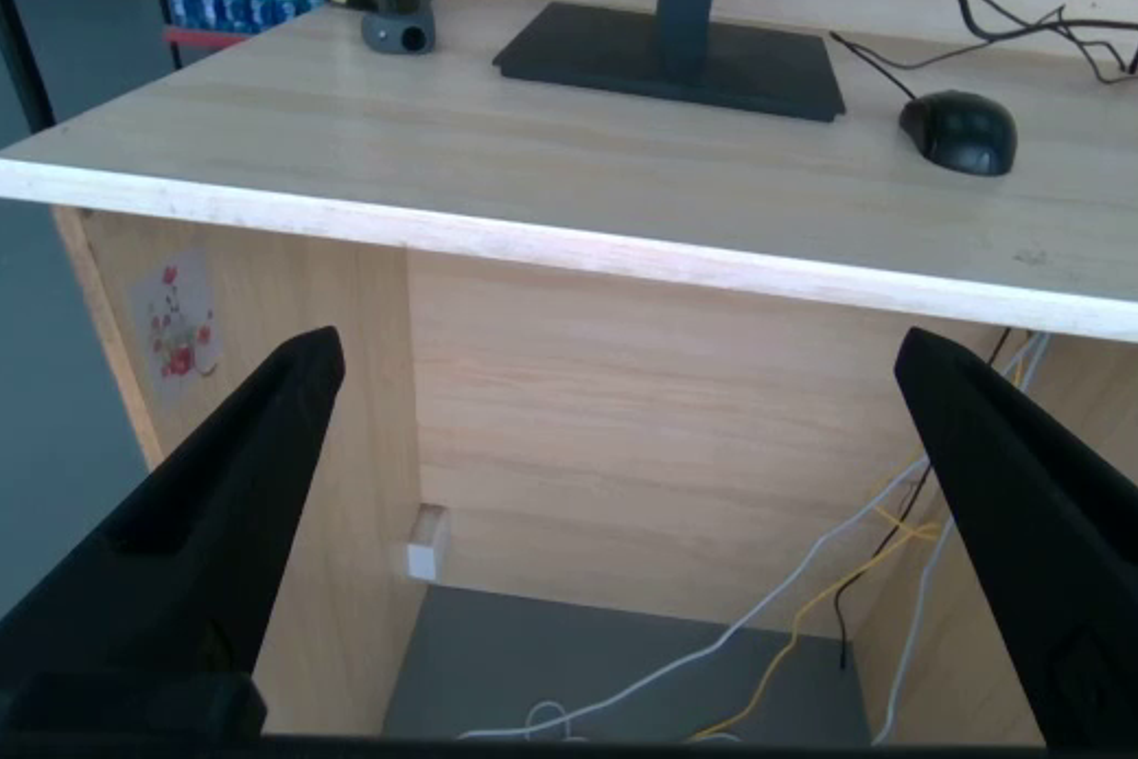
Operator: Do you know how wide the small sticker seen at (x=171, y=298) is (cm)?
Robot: Around 5.0 cm.
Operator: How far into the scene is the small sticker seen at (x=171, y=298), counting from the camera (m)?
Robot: Around 0.436 m.
